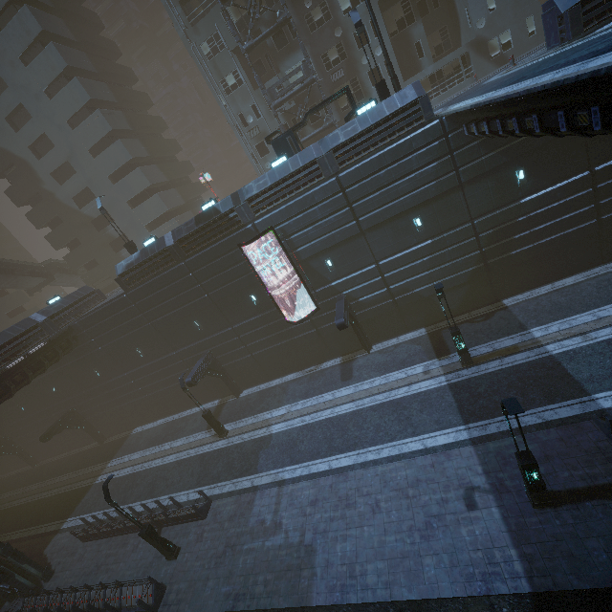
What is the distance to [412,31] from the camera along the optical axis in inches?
1031

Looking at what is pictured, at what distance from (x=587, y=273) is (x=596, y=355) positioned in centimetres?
720

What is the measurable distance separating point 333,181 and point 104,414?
31272 millimetres

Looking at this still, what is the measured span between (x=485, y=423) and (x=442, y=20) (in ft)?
113

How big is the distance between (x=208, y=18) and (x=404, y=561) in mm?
39074

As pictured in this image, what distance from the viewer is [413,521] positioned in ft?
39.8

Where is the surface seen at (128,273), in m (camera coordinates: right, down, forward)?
(-13.50, -2.44, 23.30)

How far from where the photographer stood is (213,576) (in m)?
14.3

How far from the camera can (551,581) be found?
9055 mm

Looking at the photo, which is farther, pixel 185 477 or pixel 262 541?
pixel 185 477

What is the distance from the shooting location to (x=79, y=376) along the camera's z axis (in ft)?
94.8

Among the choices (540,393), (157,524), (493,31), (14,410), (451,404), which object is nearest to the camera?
(540,393)

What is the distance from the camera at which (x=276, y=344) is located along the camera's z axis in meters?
24.1

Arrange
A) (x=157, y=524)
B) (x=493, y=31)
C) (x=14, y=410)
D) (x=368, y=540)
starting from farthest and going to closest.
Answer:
(x=14, y=410), (x=493, y=31), (x=157, y=524), (x=368, y=540)

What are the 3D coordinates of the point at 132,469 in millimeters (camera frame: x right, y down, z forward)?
(-14366, 13495, 25328)

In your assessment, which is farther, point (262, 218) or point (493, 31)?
point (493, 31)

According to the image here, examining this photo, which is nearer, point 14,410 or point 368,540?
point 368,540

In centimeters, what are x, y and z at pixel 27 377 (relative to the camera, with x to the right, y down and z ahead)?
(-2018, 516, 2216)

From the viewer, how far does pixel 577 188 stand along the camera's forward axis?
16.6 metres

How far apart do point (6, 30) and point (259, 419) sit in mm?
42160

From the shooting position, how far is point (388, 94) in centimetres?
1791

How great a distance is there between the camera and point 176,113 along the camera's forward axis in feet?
183

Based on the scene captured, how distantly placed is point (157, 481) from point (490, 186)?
29.3 meters
